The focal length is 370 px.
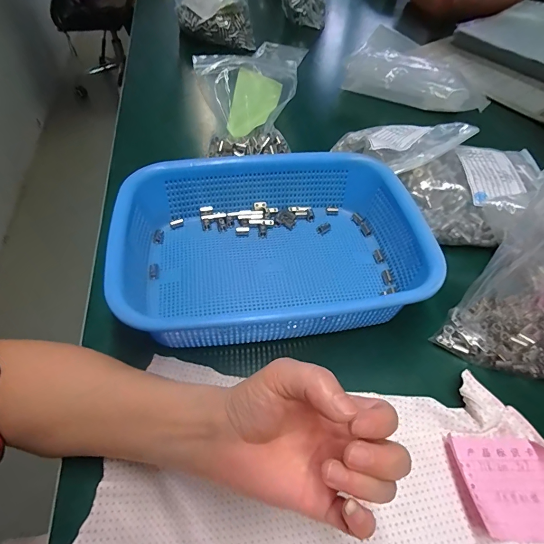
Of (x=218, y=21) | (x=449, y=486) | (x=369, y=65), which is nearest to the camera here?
(x=449, y=486)

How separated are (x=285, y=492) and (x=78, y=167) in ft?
9.02

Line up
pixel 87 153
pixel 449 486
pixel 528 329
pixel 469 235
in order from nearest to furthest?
pixel 449 486
pixel 528 329
pixel 469 235
pixel 87 153

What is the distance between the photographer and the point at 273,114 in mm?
503

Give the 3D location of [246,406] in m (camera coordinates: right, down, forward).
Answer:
(-0.014, 0.074, 0.202)

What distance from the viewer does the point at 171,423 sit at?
0.23m

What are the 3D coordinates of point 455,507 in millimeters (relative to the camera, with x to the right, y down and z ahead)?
(133, 171, 266)

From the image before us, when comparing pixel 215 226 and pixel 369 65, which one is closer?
pixel 215 226

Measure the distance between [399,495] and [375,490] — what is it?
0.361 feet

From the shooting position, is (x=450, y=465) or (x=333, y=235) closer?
(x=450, y=465)

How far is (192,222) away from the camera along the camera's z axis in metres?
0.43

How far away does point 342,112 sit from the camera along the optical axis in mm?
738

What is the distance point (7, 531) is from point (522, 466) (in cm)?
54.0

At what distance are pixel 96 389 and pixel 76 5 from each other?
211.0 centimetres

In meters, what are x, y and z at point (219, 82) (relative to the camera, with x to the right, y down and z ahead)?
(-0.072, -0.258, 0.500)

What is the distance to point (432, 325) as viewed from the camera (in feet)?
1.17

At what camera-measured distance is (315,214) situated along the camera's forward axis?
44.2cm

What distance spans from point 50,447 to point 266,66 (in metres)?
0.50

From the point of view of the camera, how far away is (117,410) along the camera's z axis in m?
0.25

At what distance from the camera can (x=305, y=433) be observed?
21.7 centimetres

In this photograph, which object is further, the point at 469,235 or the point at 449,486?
the point at 469,235

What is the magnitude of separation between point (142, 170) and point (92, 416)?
235 millimetres

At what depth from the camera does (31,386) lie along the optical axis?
0.841 feet
